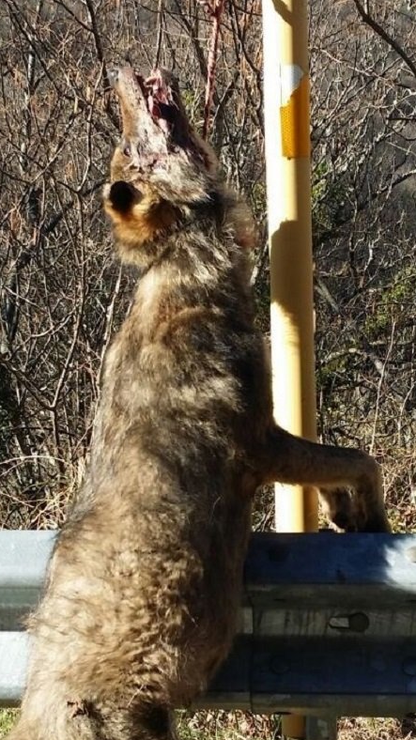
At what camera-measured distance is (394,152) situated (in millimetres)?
9647

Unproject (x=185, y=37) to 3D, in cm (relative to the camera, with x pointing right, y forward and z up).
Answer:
(-12, 773, 184)

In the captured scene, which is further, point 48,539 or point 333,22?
point 333,22

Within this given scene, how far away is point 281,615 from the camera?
365cm

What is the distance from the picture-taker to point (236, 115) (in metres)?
7.85

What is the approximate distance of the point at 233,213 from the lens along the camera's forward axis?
4261mm

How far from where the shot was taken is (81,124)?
790 centimetres

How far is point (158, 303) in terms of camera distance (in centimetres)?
407

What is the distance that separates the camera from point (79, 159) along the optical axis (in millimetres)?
7933

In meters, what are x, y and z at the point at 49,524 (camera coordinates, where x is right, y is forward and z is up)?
(-0.68, 5.91, -0.67)

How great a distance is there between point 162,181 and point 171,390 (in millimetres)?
702

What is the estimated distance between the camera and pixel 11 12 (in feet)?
25.6

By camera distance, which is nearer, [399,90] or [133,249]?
[133,249]

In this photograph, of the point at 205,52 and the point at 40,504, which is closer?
the point at 40,504

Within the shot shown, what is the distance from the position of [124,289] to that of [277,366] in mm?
3678

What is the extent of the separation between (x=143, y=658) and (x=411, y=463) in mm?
2868

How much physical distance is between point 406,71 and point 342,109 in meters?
0.57

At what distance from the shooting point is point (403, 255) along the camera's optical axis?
9937 mm

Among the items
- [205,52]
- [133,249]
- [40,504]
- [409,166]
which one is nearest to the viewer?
[133,249]

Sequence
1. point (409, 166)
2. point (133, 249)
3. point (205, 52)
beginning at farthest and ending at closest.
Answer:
point (409, 166), point (205, 52), point (133, 249)

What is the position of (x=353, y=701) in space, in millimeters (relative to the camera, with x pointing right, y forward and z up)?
(383, 3570, -870)

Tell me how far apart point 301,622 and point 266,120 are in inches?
55.8

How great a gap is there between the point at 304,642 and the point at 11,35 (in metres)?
5.39
